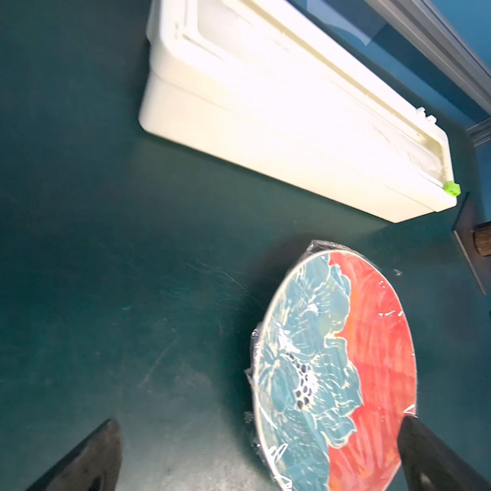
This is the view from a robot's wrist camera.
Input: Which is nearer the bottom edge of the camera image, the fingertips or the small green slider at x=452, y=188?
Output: The fingertips are nearer the bottom of the camera image than the small green slider at x=452, y=188.
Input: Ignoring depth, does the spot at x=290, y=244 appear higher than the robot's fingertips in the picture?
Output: Yes.
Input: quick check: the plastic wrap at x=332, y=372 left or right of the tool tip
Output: It's right for the plastic wrap at x=332, y=372.
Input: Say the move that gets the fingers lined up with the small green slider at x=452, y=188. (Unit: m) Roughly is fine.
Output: Translate 0.21 metres to the right and 0.02 metres up.
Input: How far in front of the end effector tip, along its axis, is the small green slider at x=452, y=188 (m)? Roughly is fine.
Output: 0.24 metres from the fingertips.
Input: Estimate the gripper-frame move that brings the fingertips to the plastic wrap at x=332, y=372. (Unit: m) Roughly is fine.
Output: Measured from the fingertips in gripper coordinates, the plastic wrap at x=332, y=372 lies 0.07 metres to the right, 0.12 metres down and 0.12 metres forward.
